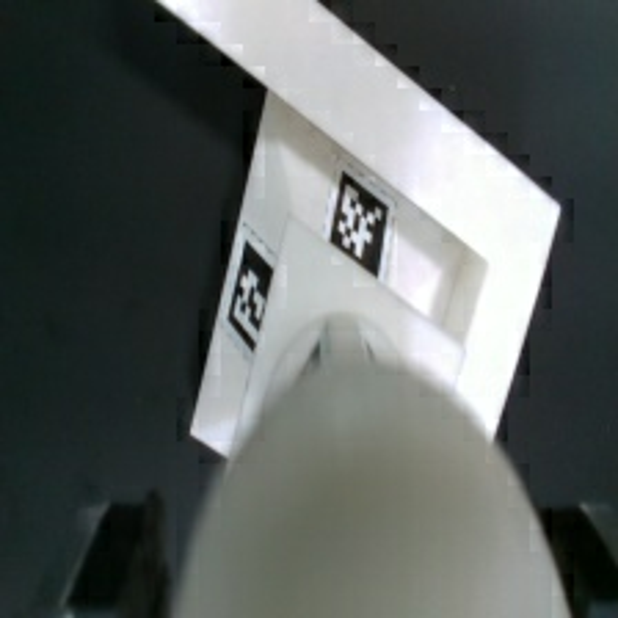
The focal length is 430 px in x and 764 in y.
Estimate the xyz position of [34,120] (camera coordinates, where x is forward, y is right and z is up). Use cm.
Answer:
(17.4, -11.1, 4.1)

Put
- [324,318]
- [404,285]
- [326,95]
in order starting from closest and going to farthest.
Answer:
1. [324,318]
2. [326,95]
3. [404,285]

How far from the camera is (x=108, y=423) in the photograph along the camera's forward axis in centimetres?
19.3

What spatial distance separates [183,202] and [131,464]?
0.233 feet

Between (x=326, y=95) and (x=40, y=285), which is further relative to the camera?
(x=40, y=285)

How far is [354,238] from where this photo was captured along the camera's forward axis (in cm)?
17.0

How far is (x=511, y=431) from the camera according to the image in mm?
203

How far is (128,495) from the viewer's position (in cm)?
19.7

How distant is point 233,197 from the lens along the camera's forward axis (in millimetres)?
183

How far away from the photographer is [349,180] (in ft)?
0.564

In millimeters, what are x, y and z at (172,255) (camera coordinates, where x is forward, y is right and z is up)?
(185, -60, 12)

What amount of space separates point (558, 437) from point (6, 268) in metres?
0.247

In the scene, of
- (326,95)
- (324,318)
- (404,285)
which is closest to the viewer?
(324,318)

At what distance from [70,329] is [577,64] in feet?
0.732

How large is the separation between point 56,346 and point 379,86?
14.7 centimetres

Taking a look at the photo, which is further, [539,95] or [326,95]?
[539,95]

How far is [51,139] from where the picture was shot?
0.176 m

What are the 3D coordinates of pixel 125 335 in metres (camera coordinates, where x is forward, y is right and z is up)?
(0.188, -0.081, -0.007)

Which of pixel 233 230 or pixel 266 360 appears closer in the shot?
pixel 266 360

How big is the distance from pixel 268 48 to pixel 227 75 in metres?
0.036

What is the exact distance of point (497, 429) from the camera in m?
0.203

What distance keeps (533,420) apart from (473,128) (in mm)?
82

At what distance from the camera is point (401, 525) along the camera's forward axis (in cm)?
6.6
